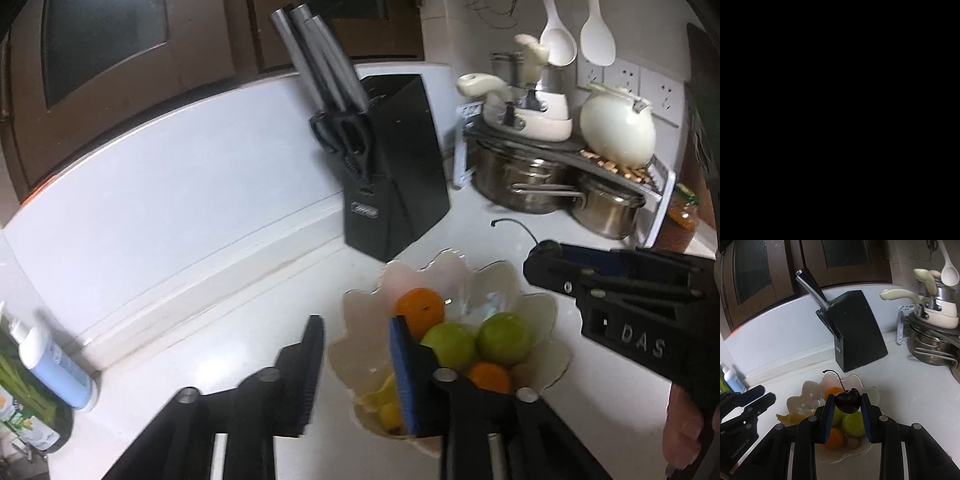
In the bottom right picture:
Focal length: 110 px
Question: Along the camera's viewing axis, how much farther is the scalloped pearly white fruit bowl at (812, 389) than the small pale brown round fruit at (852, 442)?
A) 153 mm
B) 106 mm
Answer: B

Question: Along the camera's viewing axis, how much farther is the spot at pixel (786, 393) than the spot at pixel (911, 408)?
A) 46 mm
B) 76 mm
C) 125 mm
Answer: C

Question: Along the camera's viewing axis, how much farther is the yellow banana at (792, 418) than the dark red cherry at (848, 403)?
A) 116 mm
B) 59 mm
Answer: B

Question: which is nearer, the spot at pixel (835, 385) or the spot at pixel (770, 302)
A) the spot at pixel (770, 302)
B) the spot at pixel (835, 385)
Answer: B

